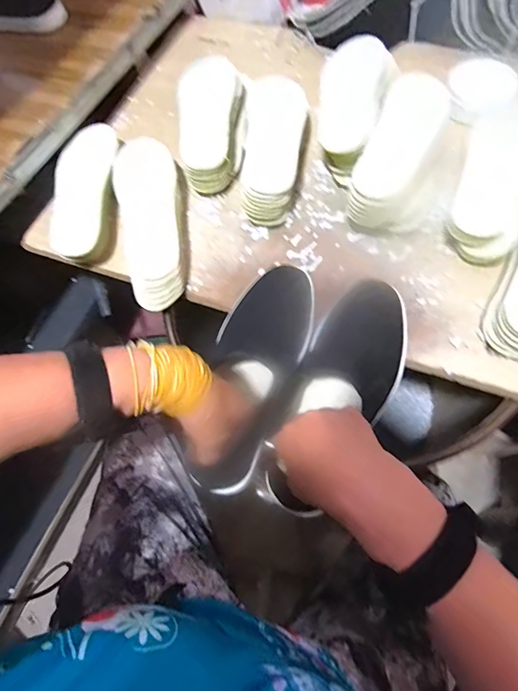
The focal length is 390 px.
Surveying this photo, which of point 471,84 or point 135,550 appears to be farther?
point 471,84

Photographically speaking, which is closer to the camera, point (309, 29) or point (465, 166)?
point (465, 166)

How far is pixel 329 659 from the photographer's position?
36.8 centimetres

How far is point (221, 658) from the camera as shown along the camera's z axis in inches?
9.78

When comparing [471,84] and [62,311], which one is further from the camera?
[62,311]

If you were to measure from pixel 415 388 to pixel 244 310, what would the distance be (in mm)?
619

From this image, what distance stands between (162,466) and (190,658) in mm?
320

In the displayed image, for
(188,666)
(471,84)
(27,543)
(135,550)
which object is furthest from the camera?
(27,543)

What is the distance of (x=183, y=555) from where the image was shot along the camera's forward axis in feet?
1.509

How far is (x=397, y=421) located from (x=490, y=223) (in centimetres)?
50.8

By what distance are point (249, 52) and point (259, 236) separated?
0.402 m

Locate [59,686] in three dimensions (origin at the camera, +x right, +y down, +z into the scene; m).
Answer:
(-0.104, 0.178, 0.203)

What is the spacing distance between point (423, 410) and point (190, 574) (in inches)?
25.64

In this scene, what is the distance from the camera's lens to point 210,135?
56.0cm

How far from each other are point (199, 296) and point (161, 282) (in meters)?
0.057

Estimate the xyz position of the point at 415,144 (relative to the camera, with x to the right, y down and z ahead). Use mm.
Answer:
(209, -268, 518)

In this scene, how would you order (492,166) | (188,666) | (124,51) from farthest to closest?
(124,51) > (492,166) > (188,666)

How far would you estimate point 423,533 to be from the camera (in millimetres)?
221

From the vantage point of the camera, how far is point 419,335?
0.469 m

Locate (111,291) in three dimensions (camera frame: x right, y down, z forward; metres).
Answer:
(-0.310, -0.114, 0.819)

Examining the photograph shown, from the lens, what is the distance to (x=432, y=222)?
518 millimetres

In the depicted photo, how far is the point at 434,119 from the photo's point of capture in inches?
20.88

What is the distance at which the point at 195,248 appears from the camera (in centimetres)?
54.9
